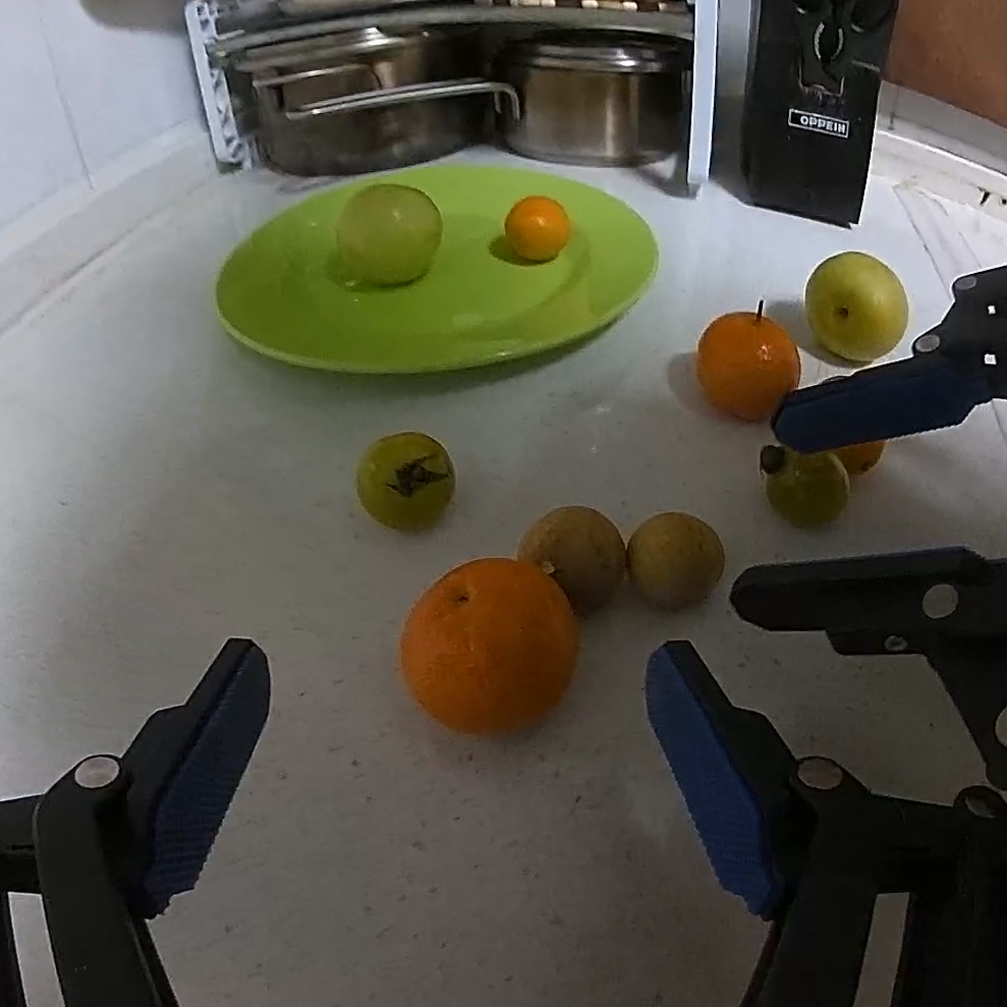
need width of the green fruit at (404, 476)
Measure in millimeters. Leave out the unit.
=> 29
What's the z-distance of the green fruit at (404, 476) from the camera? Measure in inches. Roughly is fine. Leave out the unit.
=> 7
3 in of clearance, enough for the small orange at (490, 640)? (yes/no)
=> yes
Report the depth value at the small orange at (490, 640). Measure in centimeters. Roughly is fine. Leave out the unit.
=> 13
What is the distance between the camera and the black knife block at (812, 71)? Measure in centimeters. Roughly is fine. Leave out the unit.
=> 28
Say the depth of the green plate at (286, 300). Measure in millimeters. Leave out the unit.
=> 286
